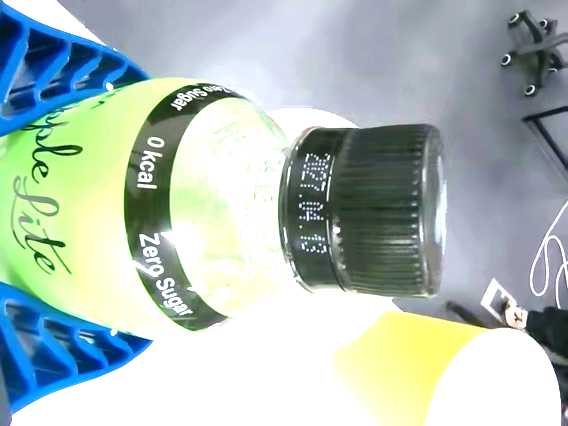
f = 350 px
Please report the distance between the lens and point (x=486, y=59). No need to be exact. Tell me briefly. The photo places point (x=486, y=59) at a depth of 1.8m.
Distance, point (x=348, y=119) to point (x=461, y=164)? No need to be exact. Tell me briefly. distance from point (x=348, y=119) to point (x=461, y=164) is roughly 0.7m
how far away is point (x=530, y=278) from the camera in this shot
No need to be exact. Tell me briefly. The depth at point (x=530, y=278) is 1.9m.
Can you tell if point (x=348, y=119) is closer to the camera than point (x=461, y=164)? Yep.
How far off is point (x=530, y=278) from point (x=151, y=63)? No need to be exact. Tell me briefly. The straight-line distance between point (x=151, y=63) and point (x=530, y=278) is 2.2m.
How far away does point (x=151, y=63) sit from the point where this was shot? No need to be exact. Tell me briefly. Measured from the camera, point (x=151, y=63) is 1.2m away.
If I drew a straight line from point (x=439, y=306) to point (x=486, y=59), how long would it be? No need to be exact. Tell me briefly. Measured in 3D, the distance from point (x=439, y=306) to point (x=486, y=59) is 1.3m.
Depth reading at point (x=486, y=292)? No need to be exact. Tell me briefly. Measured from the camera, point (x=486, y=292) is 1.8m away.
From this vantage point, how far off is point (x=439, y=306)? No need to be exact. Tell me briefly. The camera sees point (x=439, y=306) at a depth of 1.7m.
